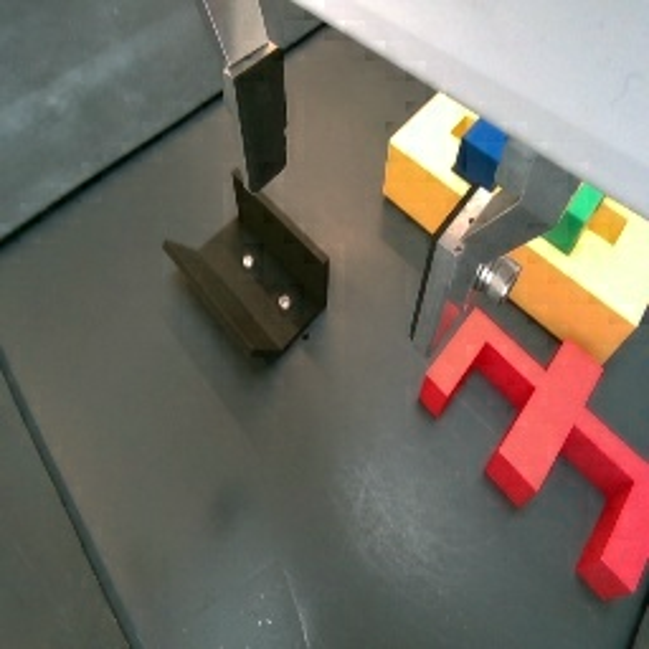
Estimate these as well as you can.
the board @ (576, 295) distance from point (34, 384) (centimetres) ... 44.0
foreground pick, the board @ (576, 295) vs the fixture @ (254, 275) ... board
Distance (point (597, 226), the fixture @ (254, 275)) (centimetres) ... 31.1
